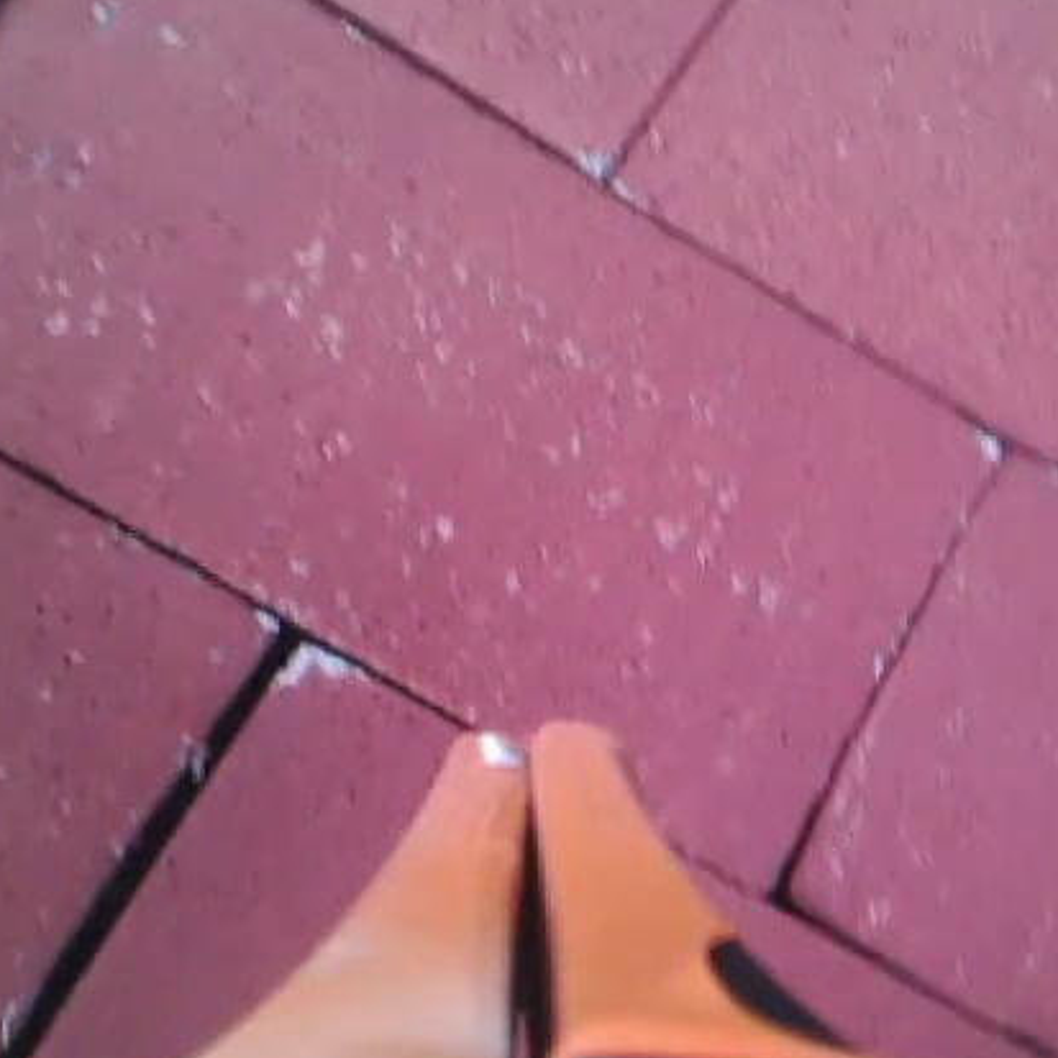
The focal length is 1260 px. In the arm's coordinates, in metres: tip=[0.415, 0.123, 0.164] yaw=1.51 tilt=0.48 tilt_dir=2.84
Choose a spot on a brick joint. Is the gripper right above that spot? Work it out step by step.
Brick joint: pixel (370, 672)
Where the gripper would land: (439, 719)
Gap right in the image ≈ -0.014 m
Gap up in the image ≈ 0.009 m
Image right, in the arm's axes = (cos(yaw), sin(yaw)) = (cos(1.51), sin(1.51)) = (0.061, 0.998)
Image up, in the arm's axes = (-sin(yaw), cos(yaw)) = (-0.998, 0.061)
Move = gap right × image right + gap up × image up = -0.014 × (0.061, 0.998) + 0.009 × (-0.998, 0.061) = (-0.010, -0.013) m
Goal = tip + move = (0.415, 0.123) + (-0.010, -0.013) = (0.405, 0.110) m
Length of the move = √((-0.010)² + (-0.013)²) = 0.016 m
Lined up (within 0.02 m)? 0.016 < 0.02, so yes
